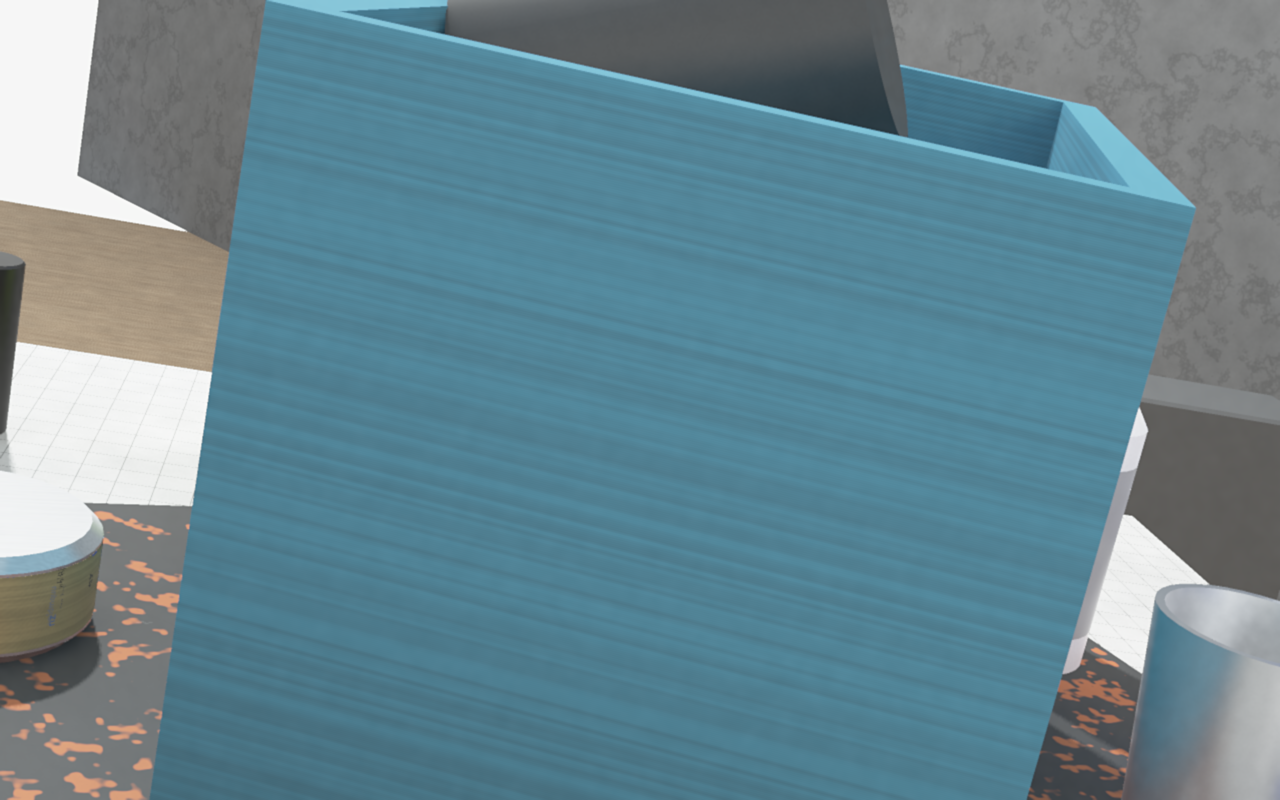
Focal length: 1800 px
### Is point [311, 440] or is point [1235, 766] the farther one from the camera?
point [1235, 766]

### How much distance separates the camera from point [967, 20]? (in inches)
approx. 124.0in

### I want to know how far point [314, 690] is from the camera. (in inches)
approx. 16.6in

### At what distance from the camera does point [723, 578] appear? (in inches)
approx. 15.7in

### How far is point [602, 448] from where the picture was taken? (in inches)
approx. 15.6in

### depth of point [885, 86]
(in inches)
approx. 18.3in

